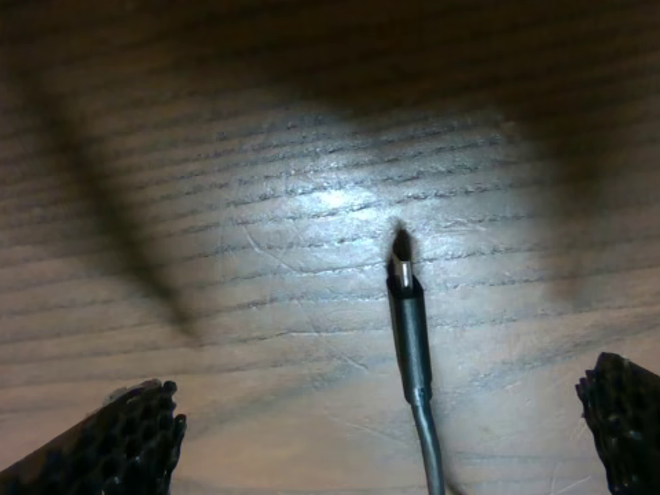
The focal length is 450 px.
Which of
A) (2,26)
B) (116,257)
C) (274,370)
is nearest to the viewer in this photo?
(2,26)

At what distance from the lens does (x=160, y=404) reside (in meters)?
0.096

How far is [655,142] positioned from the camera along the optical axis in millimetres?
76

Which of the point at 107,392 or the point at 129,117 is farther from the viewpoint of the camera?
the point at 107,392

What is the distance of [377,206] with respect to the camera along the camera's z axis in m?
0.087

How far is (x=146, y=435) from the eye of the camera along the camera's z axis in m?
0.090

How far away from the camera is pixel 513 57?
6.9 centimetres

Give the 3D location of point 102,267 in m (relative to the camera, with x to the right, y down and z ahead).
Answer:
(-0.048, 0.004, 0.099)

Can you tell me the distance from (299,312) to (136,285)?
36 mm

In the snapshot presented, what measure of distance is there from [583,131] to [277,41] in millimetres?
55

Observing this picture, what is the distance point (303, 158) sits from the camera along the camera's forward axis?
0.082 meters

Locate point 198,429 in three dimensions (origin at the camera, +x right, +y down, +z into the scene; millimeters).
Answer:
(-39, 54, 136)

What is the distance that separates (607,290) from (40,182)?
120mm

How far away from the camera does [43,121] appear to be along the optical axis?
8.0 centimetres

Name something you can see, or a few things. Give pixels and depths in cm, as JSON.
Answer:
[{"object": "charger", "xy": [407, 330], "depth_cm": 10.5}]

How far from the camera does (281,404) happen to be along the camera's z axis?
0.128 metres

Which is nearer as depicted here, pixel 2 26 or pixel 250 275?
pixel 2 26

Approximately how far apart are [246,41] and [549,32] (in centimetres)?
4.7
